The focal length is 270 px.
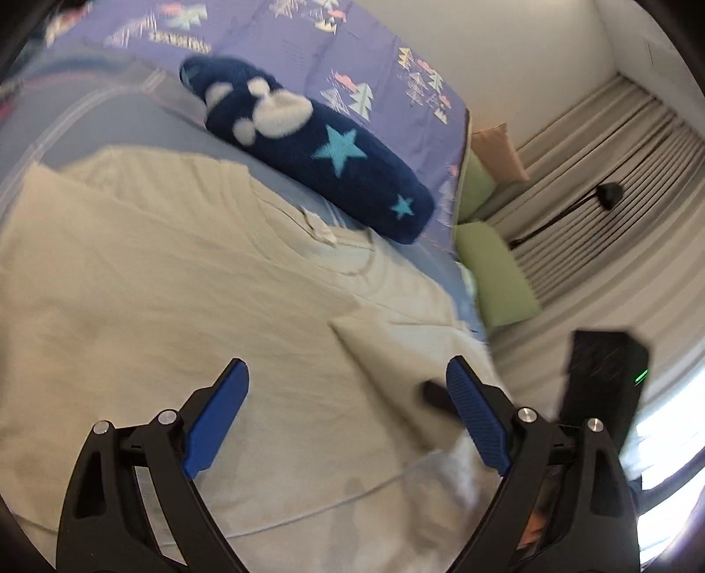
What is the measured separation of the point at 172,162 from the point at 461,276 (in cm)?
72.6

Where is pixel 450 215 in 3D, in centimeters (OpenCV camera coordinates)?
(40.6, -28.9, 102.1)

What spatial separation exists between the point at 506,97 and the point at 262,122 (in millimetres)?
1489

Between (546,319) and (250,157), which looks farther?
(546,319)

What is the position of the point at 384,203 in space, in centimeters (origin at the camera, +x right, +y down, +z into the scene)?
(3.9, -9.1, 28.8)

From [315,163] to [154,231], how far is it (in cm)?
18.8

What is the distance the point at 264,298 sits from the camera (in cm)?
15.4

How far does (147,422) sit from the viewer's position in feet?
0.243

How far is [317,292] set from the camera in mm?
191

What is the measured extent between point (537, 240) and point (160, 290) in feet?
4.938

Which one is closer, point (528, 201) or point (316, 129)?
point (316, 129)

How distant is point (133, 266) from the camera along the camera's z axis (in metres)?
0.101

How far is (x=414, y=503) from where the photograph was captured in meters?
0.138

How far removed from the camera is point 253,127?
0.235 m

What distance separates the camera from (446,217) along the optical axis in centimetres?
100.4

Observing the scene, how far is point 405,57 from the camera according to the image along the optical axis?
77.5 cm

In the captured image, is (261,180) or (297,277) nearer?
(297,277)
